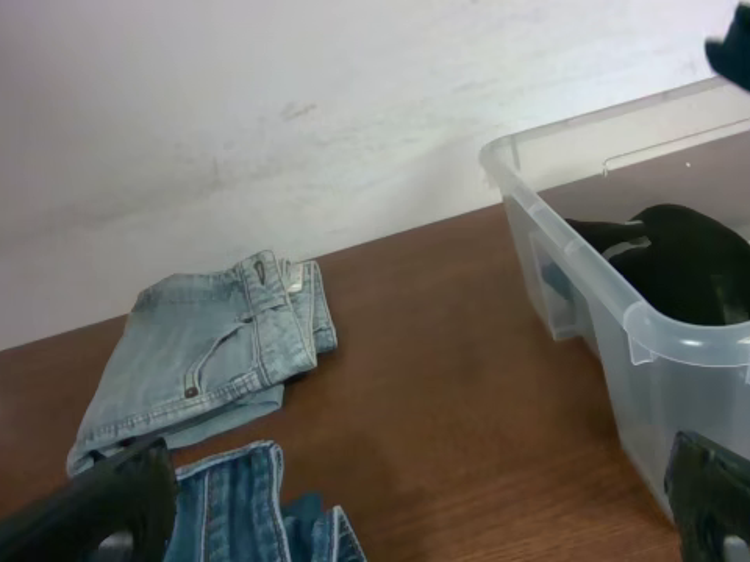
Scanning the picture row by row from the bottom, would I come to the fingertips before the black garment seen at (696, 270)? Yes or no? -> yes
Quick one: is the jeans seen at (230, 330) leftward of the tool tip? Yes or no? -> yes
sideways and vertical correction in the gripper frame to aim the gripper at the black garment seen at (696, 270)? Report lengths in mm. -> 165 to the right and 56 down
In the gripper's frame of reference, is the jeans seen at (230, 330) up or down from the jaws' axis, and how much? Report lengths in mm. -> 175 down
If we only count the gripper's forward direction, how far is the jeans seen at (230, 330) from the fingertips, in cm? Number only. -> 33.2
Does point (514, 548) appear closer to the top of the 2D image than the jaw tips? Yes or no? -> no
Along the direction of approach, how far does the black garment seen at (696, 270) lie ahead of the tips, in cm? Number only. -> 20.8
